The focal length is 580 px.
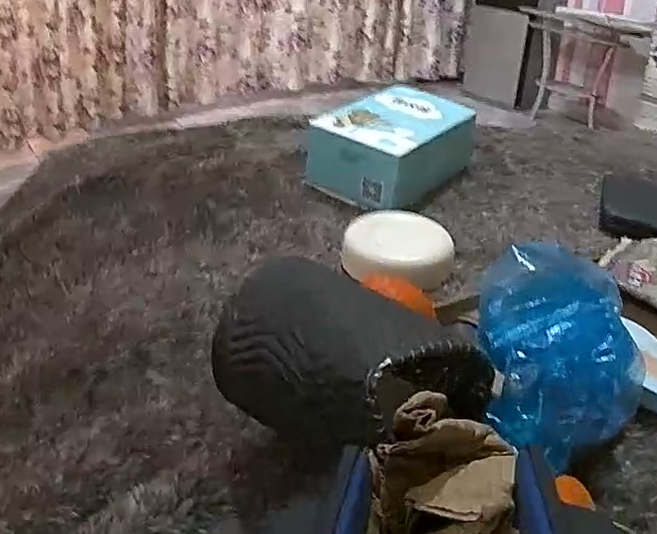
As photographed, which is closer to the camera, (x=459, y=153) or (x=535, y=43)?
(x=459, y=153)

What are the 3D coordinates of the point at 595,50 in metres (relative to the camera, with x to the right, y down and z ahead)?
(1.181, -1.035, 2.366)

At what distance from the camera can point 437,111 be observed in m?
0.397

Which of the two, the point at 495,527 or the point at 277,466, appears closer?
the point at 495,527

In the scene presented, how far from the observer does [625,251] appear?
31.1 cm

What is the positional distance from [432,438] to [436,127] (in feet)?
0.952

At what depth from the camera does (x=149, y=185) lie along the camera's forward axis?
1.254ft

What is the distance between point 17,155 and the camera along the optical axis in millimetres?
1996

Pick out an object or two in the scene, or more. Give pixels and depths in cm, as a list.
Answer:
- teal box (390, 145): 34.7 cm
- black ribbed roll (314, 362): 15.9 cm
- cream round tin (399, 249): 29.7 cm
- crumpled blue plastic bag (560, 353): 17.8 cm
- crumpled brown paper wad (442, 508): 11.0 cm

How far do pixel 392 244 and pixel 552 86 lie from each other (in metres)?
2.616

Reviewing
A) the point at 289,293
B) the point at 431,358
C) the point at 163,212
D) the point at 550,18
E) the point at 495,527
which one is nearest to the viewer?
the point at 495,527

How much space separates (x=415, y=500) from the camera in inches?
4.52

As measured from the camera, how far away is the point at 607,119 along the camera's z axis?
94.27 inches

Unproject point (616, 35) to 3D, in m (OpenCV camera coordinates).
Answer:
(1.222, -1.066, 2.217)

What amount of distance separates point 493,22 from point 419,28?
37.4 centimetres

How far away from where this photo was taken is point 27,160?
1967 mm

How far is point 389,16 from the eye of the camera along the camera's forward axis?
2.690 meters

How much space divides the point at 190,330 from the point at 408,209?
17.5 centimetres
